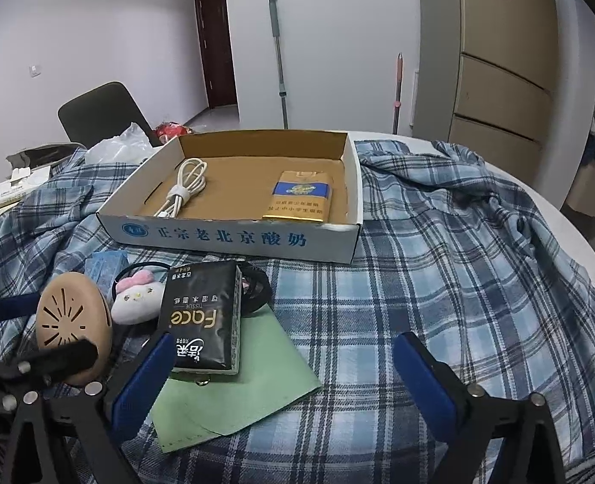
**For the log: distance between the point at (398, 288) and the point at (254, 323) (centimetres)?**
10.7 centimetres

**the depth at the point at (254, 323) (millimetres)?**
153 millimetres

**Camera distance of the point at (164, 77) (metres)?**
2.318 metres

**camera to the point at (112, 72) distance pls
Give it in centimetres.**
148.5 centimetres

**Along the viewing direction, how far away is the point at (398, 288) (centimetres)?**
18.3 centimetres

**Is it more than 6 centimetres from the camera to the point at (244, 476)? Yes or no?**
yes

